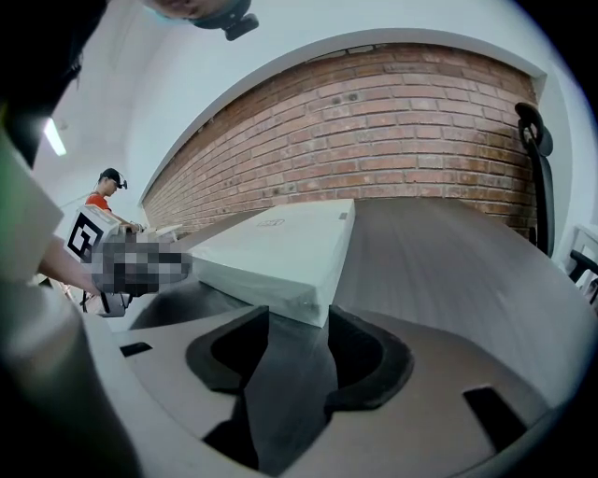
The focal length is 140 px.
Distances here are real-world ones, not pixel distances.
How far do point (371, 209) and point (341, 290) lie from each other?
14.30 inches

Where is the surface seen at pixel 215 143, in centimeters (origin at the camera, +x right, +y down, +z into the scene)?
(-55.8, -63.6, 77.9)

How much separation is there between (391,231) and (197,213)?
150.4 centimetres

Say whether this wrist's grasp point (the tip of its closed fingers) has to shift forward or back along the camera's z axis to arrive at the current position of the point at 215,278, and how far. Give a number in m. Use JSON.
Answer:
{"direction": "forward", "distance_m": 0.044}

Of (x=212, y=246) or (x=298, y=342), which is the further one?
(x=212, y=246)

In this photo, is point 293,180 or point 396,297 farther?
point 293,180

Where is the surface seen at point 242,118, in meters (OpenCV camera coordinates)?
(-0.311, -0.673, 0.632)

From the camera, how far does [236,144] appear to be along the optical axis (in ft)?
2.367

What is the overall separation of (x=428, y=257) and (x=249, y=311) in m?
0.246

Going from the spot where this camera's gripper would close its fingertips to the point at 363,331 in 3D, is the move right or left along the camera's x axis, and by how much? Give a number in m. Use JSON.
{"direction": "right", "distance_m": 0.038}

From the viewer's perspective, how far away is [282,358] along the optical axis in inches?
3.84

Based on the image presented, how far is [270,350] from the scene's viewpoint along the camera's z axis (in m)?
0.106

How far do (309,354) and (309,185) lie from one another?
661mm

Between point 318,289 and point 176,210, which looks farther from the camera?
point 176,210

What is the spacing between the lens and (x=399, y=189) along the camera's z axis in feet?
1.638

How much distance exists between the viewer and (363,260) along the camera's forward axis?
204mm

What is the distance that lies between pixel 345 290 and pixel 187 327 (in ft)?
0.509

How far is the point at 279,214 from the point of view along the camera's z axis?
261 mm

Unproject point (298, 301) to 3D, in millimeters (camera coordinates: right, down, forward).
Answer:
(1, 53, 111)

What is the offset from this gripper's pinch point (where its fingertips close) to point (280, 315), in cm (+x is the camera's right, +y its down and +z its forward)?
(-0.9, 2.5, 2.2)

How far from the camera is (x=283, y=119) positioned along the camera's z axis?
565 millimetres

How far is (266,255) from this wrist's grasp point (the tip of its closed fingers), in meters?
0.050

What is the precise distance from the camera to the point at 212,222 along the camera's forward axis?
113.5 centimetres

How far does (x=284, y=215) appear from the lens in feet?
0.819

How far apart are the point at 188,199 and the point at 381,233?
5.259 ft

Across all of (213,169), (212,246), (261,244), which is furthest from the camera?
(213,169)

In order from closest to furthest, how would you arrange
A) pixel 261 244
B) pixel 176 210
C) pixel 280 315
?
1. pixel 280 315
2. pixel 261 244
3. pixel 176 210
